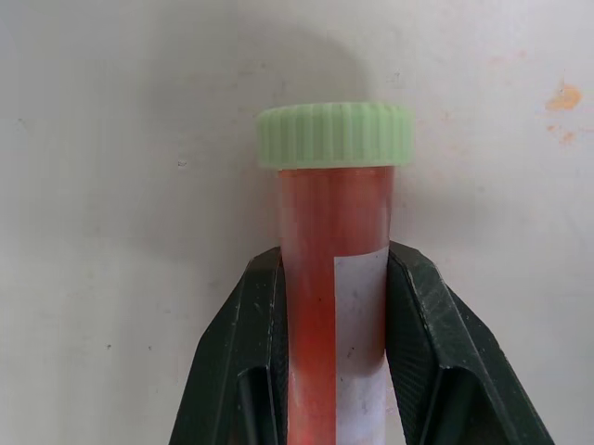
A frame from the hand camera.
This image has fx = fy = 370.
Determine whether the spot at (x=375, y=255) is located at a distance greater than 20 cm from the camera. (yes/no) no
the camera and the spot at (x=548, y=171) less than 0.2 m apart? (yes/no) yes
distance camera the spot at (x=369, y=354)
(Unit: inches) It's 3.3 in away.
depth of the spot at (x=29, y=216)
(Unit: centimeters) 10.5 cm.
